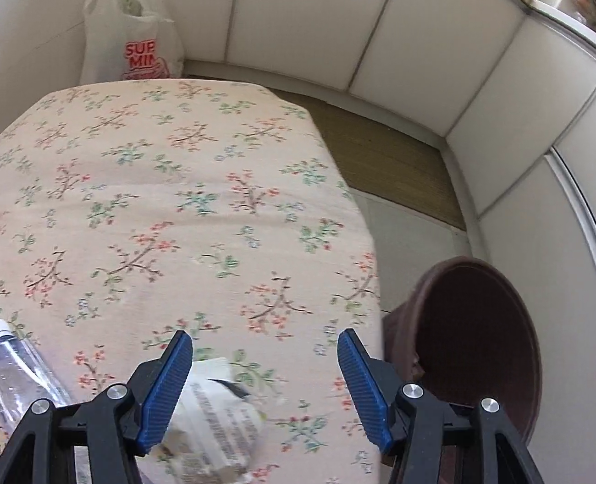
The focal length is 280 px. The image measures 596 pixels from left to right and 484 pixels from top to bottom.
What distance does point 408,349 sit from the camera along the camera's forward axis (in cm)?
19.9

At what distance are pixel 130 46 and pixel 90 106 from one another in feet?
1.33

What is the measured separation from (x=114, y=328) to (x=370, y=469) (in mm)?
233

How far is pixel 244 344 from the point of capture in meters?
0.20

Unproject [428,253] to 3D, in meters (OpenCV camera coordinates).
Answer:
(0.341, 0.024, 0.682)

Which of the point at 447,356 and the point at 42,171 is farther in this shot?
the point at 447,356

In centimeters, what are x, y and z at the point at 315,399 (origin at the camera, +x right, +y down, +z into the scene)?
(1.6, 11.8, 19.0)

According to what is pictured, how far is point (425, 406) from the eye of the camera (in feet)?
0.21

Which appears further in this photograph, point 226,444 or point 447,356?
point 447,356

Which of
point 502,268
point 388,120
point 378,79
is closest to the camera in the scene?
point 502,268

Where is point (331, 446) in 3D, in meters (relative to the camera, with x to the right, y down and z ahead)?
(0.030, 0.153, 0.173)

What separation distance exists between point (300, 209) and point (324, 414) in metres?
0.19

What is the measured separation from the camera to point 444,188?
866 millimetres

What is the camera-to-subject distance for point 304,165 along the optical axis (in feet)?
1.04

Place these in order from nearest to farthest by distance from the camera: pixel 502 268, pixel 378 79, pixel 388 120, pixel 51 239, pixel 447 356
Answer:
pixel 51 239, pixel 447 356, pixel 502 268, pixel 378 79, pixel 388 120

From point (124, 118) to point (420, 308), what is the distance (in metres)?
0.40

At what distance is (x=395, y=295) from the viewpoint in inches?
23.06

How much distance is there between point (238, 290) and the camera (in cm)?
21.9

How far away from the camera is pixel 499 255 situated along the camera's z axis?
59.1 centimetres

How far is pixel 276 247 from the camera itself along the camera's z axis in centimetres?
25.0

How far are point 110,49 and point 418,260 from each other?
3.158 ft

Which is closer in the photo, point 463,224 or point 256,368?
point 256,368

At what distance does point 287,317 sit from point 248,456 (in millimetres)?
112
